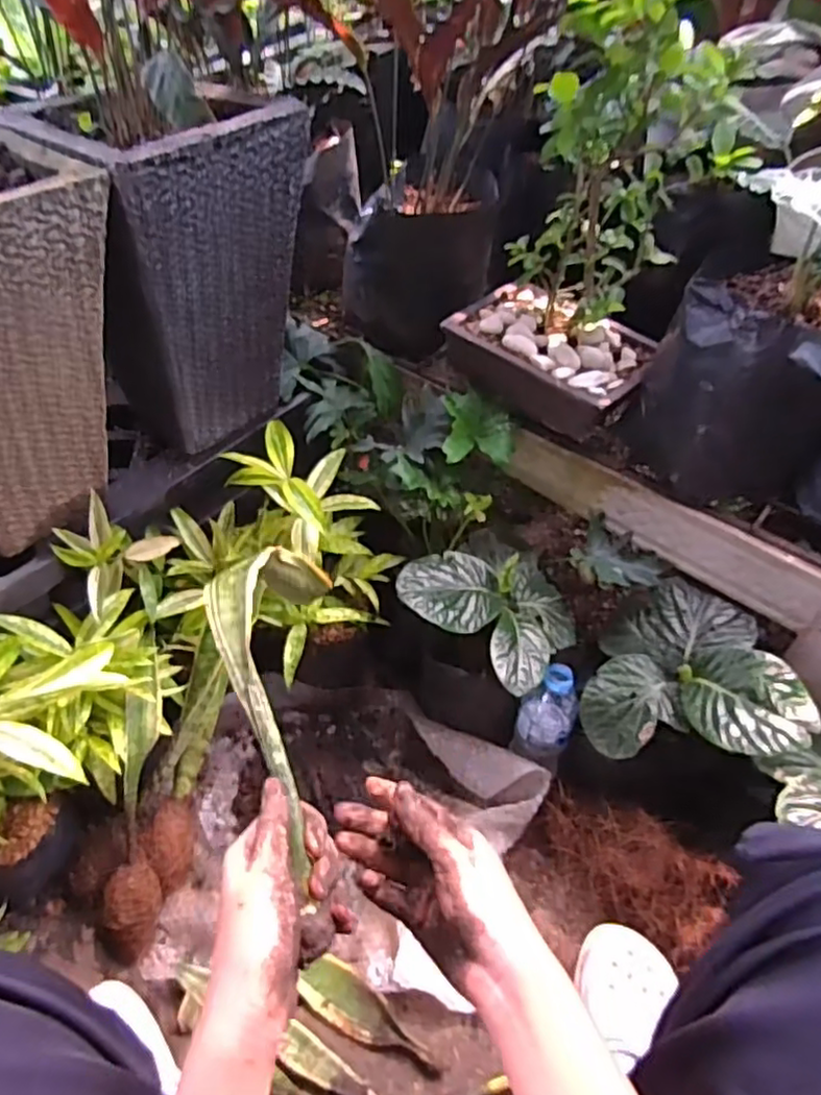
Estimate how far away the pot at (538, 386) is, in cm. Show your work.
Edges: (453, 314), (626, 396)
Physical span: about 24.2 cm
Apparent span = sqrt((626 - 453)^2 + (396 - 314)^2) = 191 px
Focal length: about 670 px
Distance = focal length * physical span / apparent span = 670 * 24.2 / 191 = 84.9 cm
